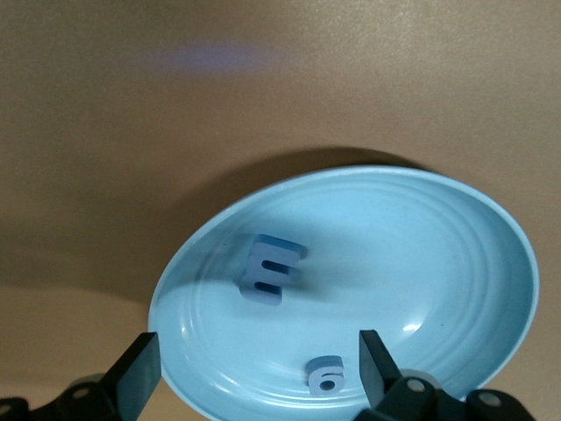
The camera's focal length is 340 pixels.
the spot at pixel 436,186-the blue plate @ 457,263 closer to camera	The spot at pixel 436,186.
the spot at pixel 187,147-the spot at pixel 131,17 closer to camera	The spot at pixel 131,17.
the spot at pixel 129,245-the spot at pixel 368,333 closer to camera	The spot at pixel 368,333.
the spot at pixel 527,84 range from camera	5.6 inches.
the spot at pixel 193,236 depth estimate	5.4 inches.
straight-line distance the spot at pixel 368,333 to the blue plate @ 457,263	2.9 inches.
